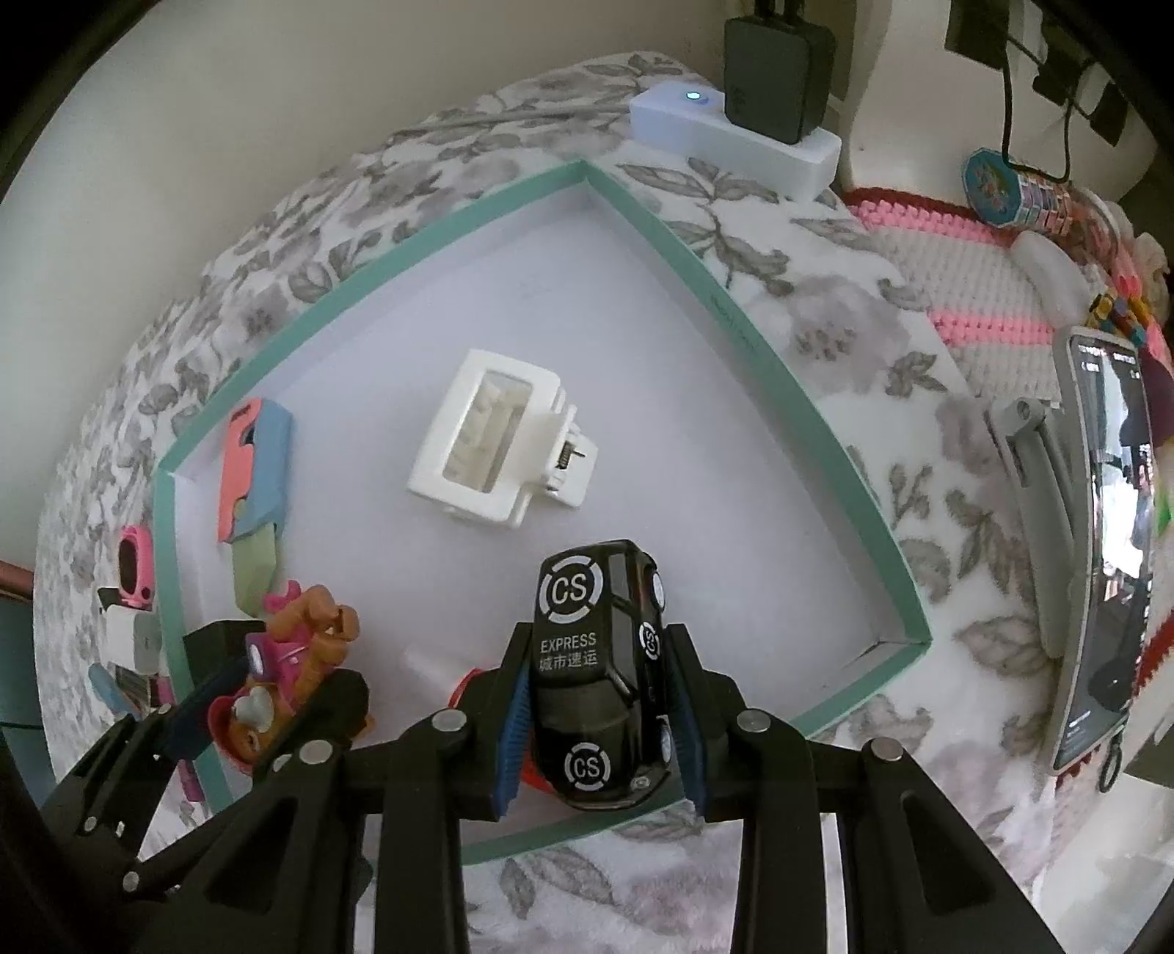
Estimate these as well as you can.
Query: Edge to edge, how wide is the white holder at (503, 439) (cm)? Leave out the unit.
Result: 5.4
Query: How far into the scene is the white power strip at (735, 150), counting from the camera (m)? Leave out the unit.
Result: 0.166
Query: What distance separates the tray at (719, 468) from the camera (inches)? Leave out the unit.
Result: 5.7
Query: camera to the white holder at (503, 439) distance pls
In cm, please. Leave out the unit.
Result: 13.3
